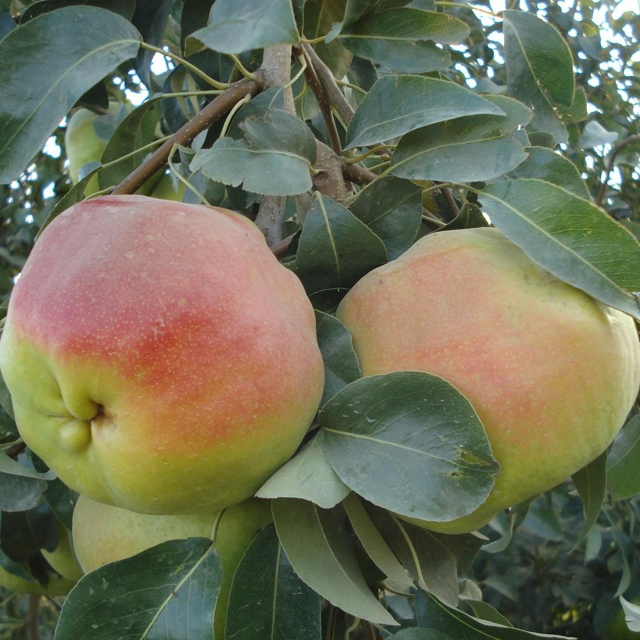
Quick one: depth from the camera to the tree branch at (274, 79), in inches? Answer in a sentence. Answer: The tree branch at (274, 79) sits 15.5 inches from the camera.
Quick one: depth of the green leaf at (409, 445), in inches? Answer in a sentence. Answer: The green leaf at (409, 445) sits 12.6 inches from the camera.
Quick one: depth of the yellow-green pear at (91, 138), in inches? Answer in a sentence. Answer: The yellow-green pear at (91, 138) sits 22.8 inches from the camera.
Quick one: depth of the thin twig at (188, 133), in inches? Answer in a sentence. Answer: The thin twig at (188, 133) sits 14.9 inches from the camera.
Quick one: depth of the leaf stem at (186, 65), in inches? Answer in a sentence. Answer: The leaf stem at (186, 65) sits 15.3 inches from the camera.
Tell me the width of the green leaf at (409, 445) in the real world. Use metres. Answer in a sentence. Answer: The green leaf at (409, 445) is roughly 0.040 metres across.
